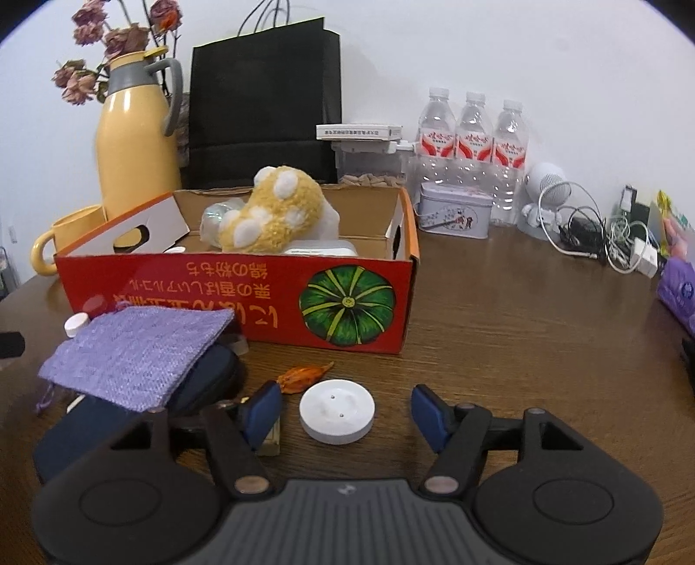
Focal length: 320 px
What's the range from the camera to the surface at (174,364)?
Maybe 0.149 meters.
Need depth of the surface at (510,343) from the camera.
Around 0.227 meters.
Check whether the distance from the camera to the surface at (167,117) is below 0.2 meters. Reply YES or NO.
NO
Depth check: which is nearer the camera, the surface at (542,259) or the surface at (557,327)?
The surface at (557,327) is the nearer one.
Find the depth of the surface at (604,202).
It's 0.453 meters away.
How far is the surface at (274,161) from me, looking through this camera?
About 0.451 meters.
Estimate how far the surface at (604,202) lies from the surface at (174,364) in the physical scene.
Close to 0.708 meters.
